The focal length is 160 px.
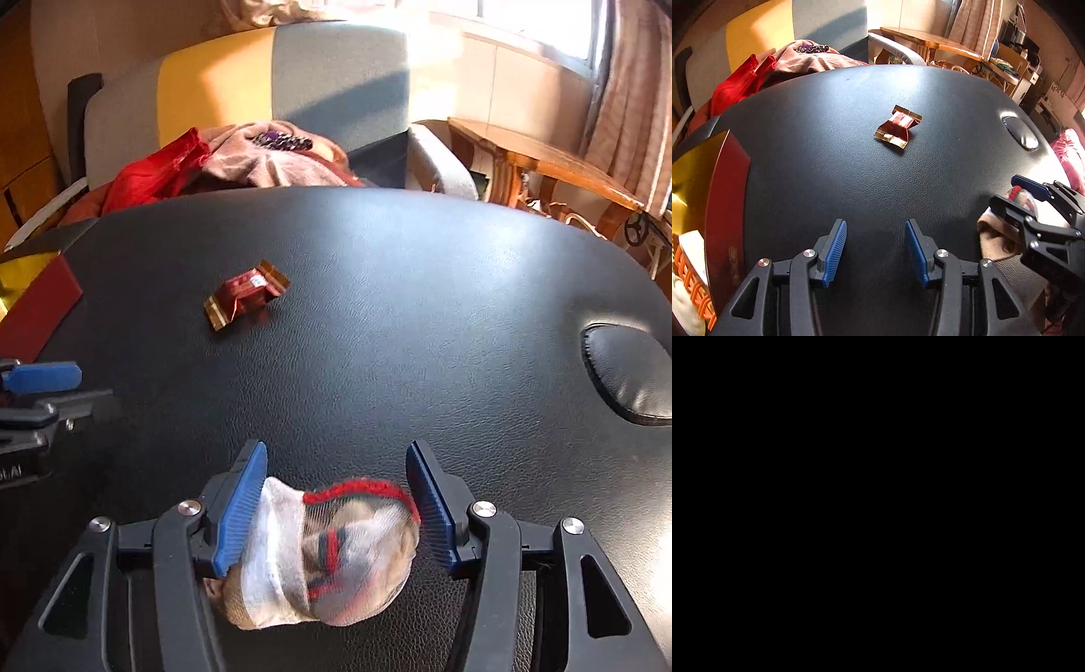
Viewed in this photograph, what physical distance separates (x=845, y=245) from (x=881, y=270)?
0.037m

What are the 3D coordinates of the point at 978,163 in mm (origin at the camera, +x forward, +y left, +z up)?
(180, -139, 24)

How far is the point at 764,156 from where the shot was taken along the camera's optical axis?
0.535 feet

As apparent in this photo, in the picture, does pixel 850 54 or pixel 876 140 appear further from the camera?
pixel 850 54

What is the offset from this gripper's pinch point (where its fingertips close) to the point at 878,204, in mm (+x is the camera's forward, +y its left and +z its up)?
(15, -3, 13)

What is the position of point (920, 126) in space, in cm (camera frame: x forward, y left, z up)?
(20.2, -6.2, 7.5)

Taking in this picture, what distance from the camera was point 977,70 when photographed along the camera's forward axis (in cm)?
100.6

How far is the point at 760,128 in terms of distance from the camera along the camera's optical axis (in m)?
0.187

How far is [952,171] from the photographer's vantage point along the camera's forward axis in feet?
0.557

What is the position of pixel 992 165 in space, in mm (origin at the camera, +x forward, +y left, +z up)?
(182, -169, 22)

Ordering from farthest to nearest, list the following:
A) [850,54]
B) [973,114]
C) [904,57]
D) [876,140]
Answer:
[850,54]
[904,57]
[973,114]
[876,140]

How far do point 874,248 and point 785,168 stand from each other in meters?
0.126

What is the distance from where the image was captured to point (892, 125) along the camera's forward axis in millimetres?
178

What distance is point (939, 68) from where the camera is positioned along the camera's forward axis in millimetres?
343

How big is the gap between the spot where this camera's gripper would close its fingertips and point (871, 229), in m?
0.009

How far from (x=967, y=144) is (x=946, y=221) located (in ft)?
0.410

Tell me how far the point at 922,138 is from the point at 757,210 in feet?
0.692

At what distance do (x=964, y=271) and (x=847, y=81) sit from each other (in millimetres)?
321

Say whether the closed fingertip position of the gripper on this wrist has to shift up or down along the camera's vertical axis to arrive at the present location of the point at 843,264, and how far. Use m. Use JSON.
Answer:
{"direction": "down", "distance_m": 0.034}

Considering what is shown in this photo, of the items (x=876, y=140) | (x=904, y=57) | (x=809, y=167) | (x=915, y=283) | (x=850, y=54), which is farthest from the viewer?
(x=850, y=54)

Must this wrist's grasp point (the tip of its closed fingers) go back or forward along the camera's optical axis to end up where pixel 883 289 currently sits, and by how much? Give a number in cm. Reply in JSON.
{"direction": "back", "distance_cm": 2.2}

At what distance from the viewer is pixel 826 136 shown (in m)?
0.181

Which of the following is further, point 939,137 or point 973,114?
point 973,114

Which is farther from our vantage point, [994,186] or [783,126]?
[783,126]

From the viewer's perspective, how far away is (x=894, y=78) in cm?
27.2

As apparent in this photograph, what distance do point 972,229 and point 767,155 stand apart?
250 mm

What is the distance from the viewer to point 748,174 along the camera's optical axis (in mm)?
149
